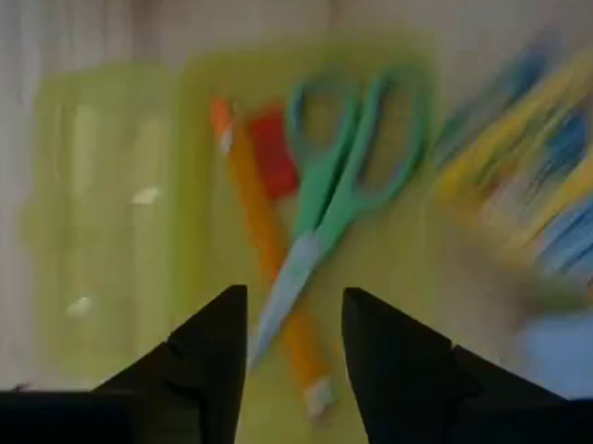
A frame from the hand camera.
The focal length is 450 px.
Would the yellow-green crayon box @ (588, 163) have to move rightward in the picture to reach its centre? no
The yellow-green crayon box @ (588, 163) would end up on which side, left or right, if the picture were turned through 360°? right
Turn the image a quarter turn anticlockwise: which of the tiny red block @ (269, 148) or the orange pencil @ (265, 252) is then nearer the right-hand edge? the orange pencil
